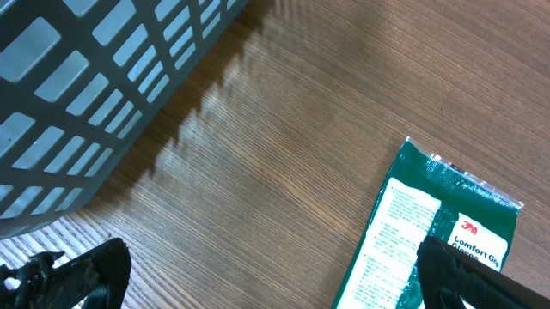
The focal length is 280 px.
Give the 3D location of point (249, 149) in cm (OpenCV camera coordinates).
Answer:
(-2.6, -0.5, 27.7)

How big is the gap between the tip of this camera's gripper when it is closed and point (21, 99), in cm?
13.4

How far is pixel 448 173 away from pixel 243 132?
209 millimetres

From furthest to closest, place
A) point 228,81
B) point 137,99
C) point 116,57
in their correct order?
1. point 228,81
2. point 137,99
3. point 116,57

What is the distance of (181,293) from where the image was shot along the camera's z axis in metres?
0.245

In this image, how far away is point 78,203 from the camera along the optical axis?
0.236m

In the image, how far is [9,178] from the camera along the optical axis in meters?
0.149

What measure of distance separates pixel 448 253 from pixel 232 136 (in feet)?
0.734

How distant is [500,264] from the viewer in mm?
261

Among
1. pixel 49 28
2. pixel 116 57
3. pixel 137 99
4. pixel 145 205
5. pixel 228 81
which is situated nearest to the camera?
pixel 49 28

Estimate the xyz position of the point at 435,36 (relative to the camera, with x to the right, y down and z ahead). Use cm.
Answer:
(18.4, -13.8, 32.1)

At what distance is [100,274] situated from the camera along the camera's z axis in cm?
7.5

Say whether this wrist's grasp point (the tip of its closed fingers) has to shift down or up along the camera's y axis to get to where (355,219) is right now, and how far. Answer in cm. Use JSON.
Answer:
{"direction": "down", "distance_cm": 2.8}

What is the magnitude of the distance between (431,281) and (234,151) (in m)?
0.215

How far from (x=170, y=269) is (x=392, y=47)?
1.064 ft

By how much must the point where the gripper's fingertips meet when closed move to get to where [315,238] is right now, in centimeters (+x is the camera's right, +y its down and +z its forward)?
(3.8, 4.4, 16.7)

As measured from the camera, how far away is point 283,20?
12.25 inches

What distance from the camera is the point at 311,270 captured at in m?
0.256

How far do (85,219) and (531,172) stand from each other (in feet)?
1.470

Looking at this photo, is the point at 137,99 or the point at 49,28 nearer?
the point at 49,28

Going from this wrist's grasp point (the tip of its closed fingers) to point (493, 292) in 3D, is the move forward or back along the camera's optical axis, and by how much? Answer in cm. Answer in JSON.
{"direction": "back", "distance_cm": 3.3}

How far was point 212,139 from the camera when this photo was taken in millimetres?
276

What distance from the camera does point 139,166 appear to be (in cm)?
26.6

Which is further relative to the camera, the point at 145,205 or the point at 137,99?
the point at 145,205

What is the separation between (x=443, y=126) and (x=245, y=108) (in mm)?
212

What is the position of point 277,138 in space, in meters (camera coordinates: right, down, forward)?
(0.001, -0.017, 0.281)

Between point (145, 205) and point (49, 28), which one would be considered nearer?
point (49, 28)
